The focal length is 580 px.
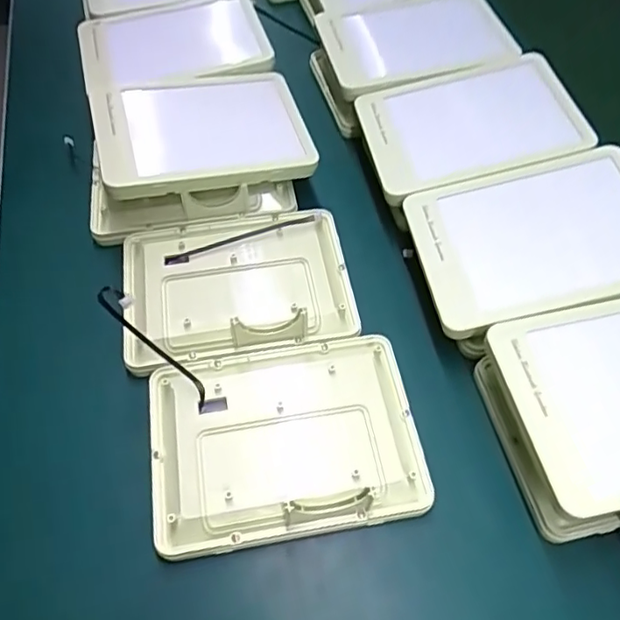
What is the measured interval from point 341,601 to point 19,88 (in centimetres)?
61.0

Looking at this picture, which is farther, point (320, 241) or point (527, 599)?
point (320, 241)

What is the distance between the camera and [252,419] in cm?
29.7

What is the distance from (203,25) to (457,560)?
1.715 feet

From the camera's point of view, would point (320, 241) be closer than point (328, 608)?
No

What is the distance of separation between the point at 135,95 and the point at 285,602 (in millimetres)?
327

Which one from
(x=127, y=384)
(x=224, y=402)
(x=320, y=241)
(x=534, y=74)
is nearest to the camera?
(x=224, y=402)

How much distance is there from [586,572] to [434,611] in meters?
0.075

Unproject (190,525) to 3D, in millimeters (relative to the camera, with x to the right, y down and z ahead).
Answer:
(-56, 101, 272)

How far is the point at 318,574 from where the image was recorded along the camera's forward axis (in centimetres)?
27.1

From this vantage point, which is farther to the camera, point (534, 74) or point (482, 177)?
point (534, 74)

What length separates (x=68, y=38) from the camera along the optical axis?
0.449m

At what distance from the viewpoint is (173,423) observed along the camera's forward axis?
29.8 centimetres

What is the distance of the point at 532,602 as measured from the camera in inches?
10.53

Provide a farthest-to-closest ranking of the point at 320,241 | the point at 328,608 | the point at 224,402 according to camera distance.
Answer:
the point at 320,241
the point at 224,402
the point at 328,608

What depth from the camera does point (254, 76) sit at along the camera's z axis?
1.370 feet

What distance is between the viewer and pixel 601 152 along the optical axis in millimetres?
350

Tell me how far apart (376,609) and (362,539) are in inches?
1.23

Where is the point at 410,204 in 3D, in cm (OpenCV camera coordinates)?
(6.2, -6.6, 36.1)

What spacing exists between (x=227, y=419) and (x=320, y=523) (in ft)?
0.226

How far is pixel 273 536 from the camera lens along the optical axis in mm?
274

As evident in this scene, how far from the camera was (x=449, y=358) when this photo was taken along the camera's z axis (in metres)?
0.344

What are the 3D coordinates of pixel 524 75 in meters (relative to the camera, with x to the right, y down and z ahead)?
(0.152, -0.166, 0.411)
